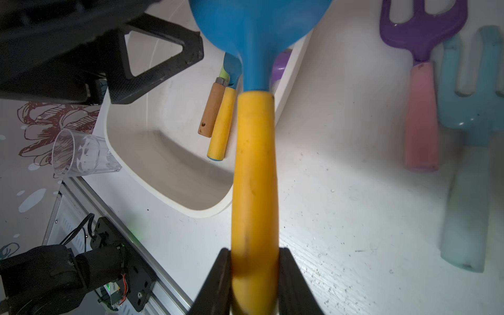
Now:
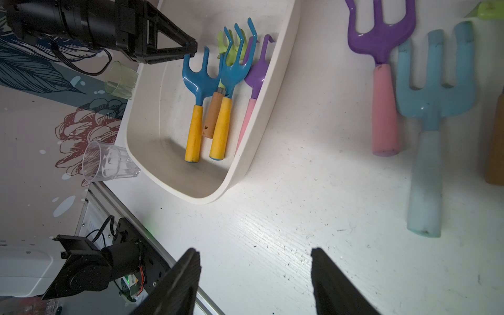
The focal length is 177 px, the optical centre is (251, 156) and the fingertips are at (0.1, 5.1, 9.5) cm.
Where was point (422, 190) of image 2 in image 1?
[463, 217]
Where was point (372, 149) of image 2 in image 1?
[404, 163]
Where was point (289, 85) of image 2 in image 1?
[306, 78]
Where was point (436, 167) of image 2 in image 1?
[483, 191]
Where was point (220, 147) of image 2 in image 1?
[220, 146]
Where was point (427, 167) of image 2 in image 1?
[471, 190]
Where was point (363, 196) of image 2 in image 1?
[388, 215]
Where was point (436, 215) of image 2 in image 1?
[482, 248]
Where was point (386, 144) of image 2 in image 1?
[424, 159]
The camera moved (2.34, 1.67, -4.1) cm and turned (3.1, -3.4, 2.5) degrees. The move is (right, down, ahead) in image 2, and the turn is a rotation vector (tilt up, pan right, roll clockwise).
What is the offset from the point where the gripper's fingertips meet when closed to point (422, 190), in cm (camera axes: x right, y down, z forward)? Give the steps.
Match in image 1: (463, 217)
Lens distortion: small
Corrected for the turn = (463, 217) rotated by (-3.1, 3.4, -2.5) degrees = (498, 223)
Disparity in x = 498 - 422 = 76 px
Pixels from centre = 498 - 251 = 247 px
Depth = (focal length * move right - pixels from centre * move ahead) / disparity = (177 * 2.34 - 247 * (-4.1)) / 76 = (414.18 - (-1012.7)) / 76 = 1426.88 / 76 = 18.8 cm
Right of the camera ~ 18.2 cm
Down from the camera ~ 3.4 cm
Offset = (right, down, depth) - fingertips = (18.2, 3.4, 18.8) - (0.1, 5.1, 9.5) = (18.1, -1.7, 9.3) cm
Between the fingers? no
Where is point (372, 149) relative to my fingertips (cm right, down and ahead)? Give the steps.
Match in image 1: (404, 163)
Lens distortion: small
Corrected for the turn = (404, 163) rotated by (-3.1, 3.4, -2.5) degrees = (424, 166)
Disparity in x = 424 - 372 = 52 px
Pixels from centre = 424 - 251 = 173 px
Depth = (focal length * move right - pixels from centre * move ahead) / disparity = (177 * 2.34 - 173 * (-4.1)) / 52 = (414.18 - (-709.3)) / 52 = 1123.48 / 52 = 21.6 cm
Right of the camera = (x - centre x) * depth / focal length = (372 - 251) * 21.6 / 177 = 14.8 cm
Down from the camera = (y - centre y) * depth / focal length = (149 - 156) * 21.6 / 177 = -0.9 cm
Offset = (right, down, depth) - fingertips = (14.8, -0.9, 21.6) - (0.1, 5.1, 9.5) = (14.7, -6.0, 12.1) cm
Between the fingers? no
